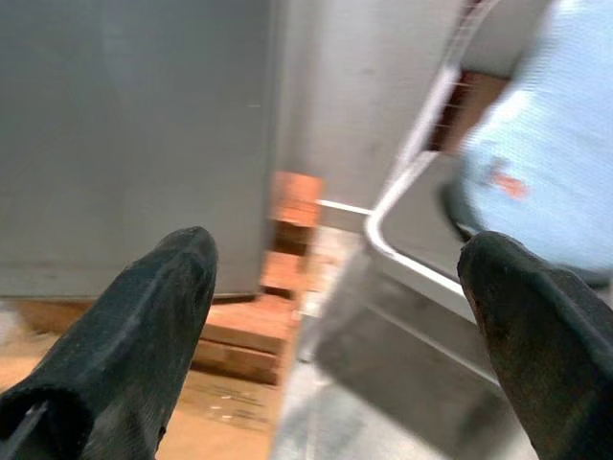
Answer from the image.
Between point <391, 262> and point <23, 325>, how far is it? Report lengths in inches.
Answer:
32.9 in
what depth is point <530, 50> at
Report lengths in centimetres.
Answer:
54.7 cm
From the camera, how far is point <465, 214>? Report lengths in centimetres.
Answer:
55.4 cm
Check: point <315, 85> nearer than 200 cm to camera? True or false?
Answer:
true
